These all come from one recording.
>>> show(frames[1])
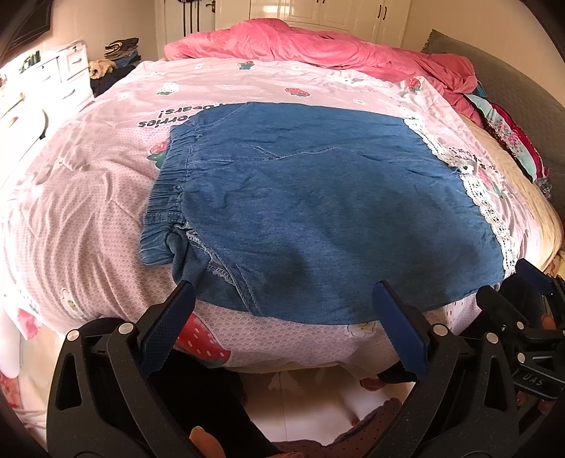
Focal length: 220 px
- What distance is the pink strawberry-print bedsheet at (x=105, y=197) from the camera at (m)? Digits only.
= 0.184
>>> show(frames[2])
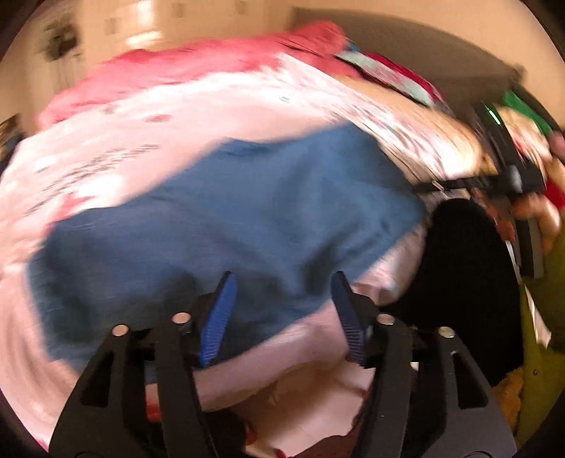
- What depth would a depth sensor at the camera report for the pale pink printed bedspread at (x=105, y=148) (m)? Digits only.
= 0.275
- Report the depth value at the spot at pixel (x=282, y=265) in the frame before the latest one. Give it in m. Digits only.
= 0.156
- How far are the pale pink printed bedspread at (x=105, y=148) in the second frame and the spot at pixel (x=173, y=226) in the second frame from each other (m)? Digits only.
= 0.282
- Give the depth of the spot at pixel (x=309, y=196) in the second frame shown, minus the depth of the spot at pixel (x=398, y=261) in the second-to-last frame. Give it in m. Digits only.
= 0.039
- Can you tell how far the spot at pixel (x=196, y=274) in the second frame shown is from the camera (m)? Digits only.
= 0.147
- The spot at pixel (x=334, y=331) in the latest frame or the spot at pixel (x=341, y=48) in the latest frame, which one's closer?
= spot at pixel (x=334, y=331) in the latest frame
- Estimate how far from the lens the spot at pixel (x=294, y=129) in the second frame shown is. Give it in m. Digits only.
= 0.359
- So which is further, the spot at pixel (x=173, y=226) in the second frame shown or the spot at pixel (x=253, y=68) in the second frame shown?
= spot at pixel (x=253, y=68) in the second frame shown
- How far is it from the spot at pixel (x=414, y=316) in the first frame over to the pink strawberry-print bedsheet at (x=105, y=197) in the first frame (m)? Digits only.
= 0.284
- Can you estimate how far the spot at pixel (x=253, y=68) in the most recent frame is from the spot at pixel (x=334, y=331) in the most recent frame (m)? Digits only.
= 0.944
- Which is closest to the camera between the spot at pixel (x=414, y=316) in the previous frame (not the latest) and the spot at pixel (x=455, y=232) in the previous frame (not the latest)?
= spot at pixel (x=414, y=316) in the previous frame (not the latest)
